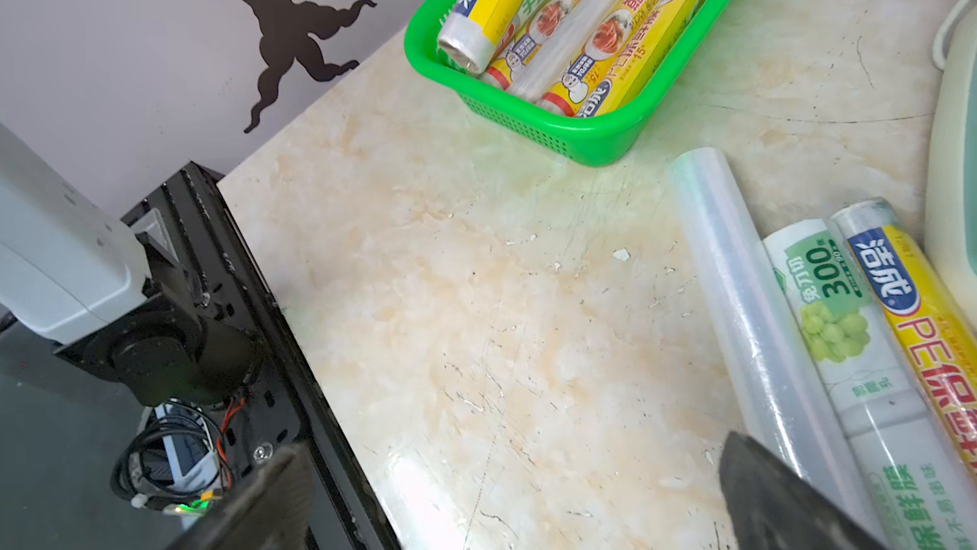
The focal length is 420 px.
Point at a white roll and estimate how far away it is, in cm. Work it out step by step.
Location: (775, 380)
Edges: (729, 374), (803, 342)
Size in pixels = sqrt((803 - 729)**2 + (374 - 342)**2) = 81 px
True size ~ 4.8 cm
Distance from the camera = focal length * true size / size in pixels = 420 * 4.8 / 81 = 24.9 cm
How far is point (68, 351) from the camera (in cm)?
26.3
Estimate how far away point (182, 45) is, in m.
0.503
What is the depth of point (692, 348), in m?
0.311
